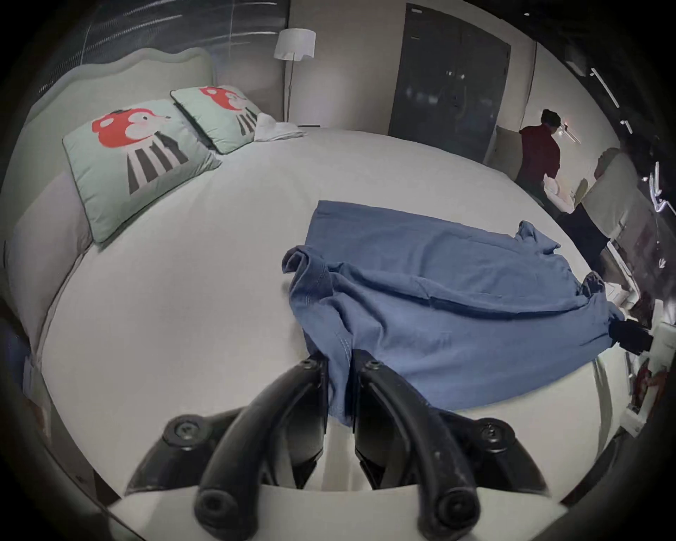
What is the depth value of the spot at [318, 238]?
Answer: I'd say 25.9 cm.
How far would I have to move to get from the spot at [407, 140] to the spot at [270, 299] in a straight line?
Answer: 277.3 cm or so.
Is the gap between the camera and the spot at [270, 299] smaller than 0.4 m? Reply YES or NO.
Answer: YES
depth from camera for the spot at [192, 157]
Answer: It's about 36.9 cm away.
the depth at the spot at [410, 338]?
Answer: I'd estimate 16.3 cm.
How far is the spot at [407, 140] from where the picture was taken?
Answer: About 214.0 cm from the camera.
